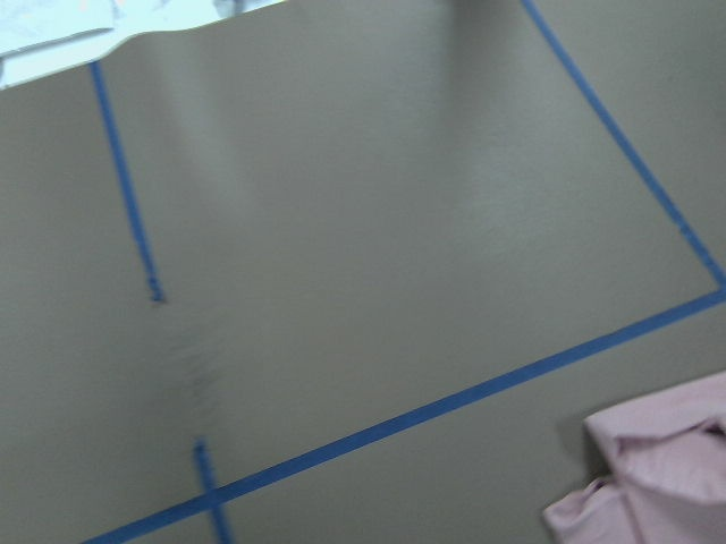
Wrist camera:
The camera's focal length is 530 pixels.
The image puts the spot at (126, 240) at a depth of 46.4cm.
The actual distance between the spot at (126, 240) and the spot at (556, 273) is close to 36.5cm.
The image puts the spot at (556, 273) at a depth of 41.7cm.
The spot at (445, 439) has a depth from the camera of 38.4cm.
Relative to the camera, the spot at (467, 349) sits at a depth of 40.4cm.
